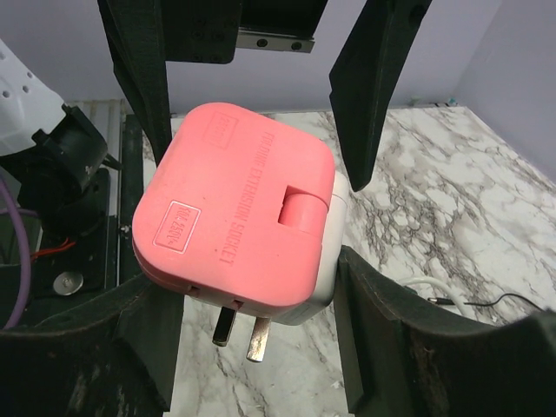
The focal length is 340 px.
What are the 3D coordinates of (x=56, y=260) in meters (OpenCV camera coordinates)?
(-0.257, 0.056, 0.386)

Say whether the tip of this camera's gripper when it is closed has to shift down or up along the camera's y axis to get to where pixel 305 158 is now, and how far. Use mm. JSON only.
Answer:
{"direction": "up", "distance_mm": 37}

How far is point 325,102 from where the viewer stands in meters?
0.745

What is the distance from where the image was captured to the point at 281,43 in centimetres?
18.6

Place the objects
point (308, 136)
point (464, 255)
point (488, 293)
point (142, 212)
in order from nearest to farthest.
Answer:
1. point (142, 212)
2. point (308, 136)
3. point (488, 293)
4. point (464, 255)

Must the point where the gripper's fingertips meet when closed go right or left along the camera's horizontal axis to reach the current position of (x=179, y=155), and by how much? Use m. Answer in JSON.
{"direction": "left", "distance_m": 0.025}

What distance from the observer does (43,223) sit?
1.276 ft

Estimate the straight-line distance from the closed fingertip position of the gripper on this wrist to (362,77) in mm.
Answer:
94

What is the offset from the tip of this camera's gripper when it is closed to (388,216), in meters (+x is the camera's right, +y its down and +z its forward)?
(0.168, -0.011, 0.361)

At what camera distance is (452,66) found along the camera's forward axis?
77.2 cm

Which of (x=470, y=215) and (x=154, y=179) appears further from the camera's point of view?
(x=470, y=215)

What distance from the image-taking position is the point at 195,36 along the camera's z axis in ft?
0.539

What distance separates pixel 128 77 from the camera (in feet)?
0.438

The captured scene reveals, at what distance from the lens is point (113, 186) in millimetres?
485

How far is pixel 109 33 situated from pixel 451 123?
0.743 m

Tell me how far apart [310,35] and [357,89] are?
50 mm

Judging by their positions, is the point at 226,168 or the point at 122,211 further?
the point at 122,211

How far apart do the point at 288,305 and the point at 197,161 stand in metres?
0.051

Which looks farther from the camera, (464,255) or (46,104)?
(464,255)

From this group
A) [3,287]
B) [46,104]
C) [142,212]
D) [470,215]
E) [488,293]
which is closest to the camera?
[142,212]

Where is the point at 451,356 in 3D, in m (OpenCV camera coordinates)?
(0.016, 0.014, 0.031)

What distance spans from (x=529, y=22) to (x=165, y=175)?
32.17 inches

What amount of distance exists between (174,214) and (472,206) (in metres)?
0.570

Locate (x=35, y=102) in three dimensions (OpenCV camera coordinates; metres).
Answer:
(-0.217, -0.095, 0.297)

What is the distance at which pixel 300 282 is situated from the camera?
9.7 cm

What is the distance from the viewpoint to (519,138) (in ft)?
2.254

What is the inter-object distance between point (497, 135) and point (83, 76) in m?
0.809
